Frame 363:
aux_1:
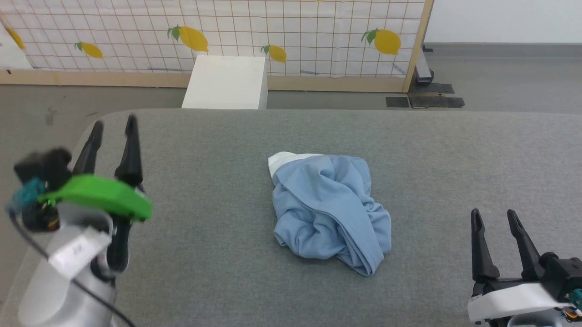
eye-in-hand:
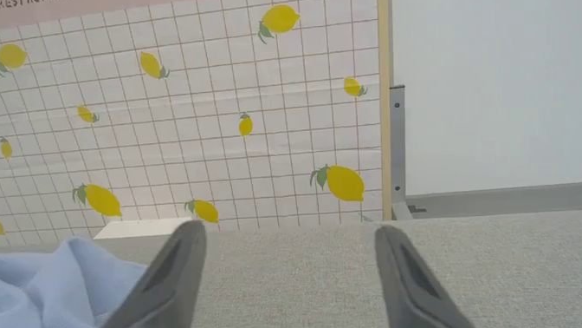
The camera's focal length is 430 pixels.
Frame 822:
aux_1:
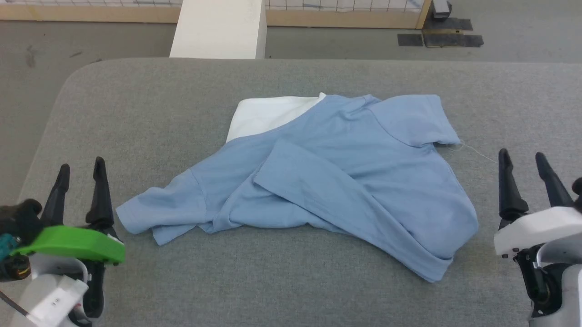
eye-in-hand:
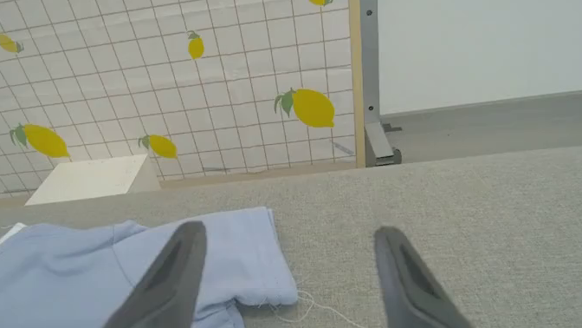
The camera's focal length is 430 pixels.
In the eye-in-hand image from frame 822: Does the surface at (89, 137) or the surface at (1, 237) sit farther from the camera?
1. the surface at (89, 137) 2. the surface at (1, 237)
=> 1. the surface at (89, 137)
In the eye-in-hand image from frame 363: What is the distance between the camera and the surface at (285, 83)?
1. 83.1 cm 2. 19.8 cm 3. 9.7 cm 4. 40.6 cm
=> 1. 83.1 cm
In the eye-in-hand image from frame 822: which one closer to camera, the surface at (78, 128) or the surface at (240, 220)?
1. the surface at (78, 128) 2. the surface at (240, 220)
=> 2. the surface at (240, 220)
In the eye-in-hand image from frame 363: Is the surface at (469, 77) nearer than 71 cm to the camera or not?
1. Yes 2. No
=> 2. No
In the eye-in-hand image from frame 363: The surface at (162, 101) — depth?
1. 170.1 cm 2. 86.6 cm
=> 2. 86.6 cm
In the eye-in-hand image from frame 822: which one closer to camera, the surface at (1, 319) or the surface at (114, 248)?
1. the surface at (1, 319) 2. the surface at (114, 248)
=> 1. the surface at (1, 319)
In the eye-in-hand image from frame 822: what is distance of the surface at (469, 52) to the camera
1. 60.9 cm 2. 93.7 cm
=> 2. 93.7 cm
